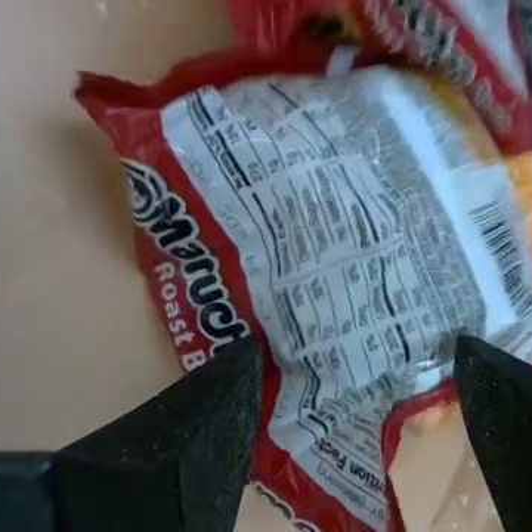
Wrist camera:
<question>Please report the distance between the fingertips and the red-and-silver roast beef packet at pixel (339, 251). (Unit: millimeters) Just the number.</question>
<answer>26</answer>
